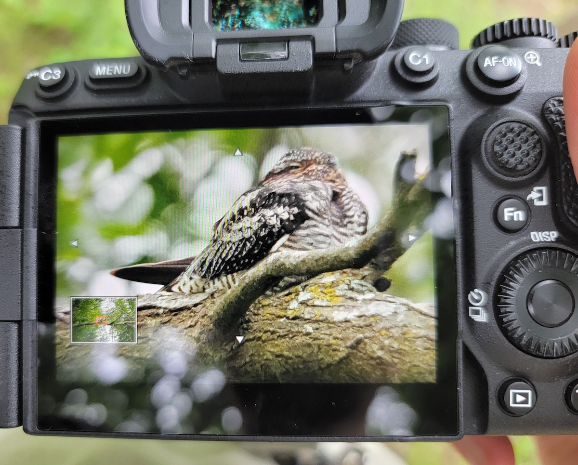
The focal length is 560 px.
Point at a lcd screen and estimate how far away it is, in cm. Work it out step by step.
Position in the image: (252, 280)
Edge pixels: (53, 306), (452, 251)
Apparent size = sqrt((452 - 53)^2 + (306 - 251)^2) = 403 px
Physical size: about 6.5 cm
Distance = focal length * physical size / apparent size = 560 * 6.5 / 403 = 9.0 cm
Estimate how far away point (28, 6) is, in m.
0.12
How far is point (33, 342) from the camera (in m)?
0.09
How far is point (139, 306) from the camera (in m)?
0.09
